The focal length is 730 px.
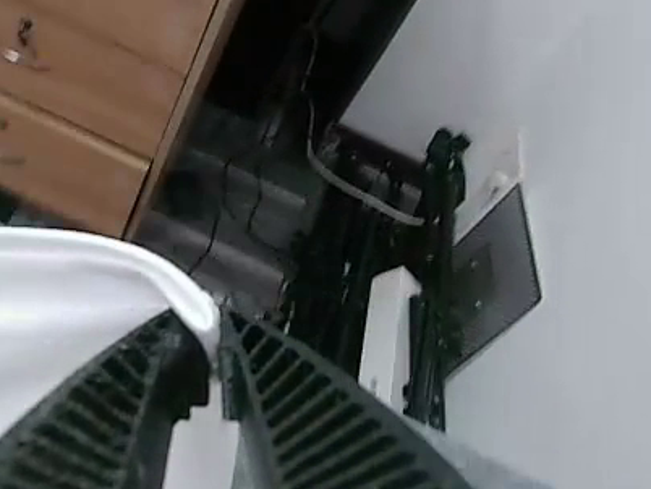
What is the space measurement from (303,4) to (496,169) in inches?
18.96

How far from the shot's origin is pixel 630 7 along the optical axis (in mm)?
1148

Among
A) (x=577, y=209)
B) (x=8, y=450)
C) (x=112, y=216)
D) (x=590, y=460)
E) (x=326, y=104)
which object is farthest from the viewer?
(x=326, y=104)

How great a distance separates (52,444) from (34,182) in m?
1.262

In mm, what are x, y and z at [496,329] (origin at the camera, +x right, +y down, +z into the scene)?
(242, 120, 1082)

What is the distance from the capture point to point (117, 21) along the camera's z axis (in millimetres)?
1018

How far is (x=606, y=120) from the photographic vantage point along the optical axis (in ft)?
3.514

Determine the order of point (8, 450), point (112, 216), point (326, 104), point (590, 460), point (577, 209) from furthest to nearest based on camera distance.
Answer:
point (326, 104) → point (112, 216) → point (577, 209) → point (590, 460) → point (8, 450)

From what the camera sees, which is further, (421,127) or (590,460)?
(421,127)

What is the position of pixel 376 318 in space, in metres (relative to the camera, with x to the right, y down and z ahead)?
(0.082, 0.119, 1.213)

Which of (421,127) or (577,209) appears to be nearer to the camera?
(577,209)

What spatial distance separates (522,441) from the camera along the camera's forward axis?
0.918 metres

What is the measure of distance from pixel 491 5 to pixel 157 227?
750mm

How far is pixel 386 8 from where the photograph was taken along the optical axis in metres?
1.392

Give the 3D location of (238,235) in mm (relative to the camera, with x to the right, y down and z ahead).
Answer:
(-171, -17, 1447)

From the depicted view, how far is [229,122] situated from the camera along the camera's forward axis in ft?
5.326

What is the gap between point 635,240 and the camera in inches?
35.39

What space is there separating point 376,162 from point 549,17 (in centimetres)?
44.6

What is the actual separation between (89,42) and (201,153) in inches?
19.92

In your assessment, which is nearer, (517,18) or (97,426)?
(97,426)

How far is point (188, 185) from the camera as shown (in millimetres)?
1467

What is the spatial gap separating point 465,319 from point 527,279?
143mm

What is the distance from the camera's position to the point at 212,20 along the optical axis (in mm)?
991
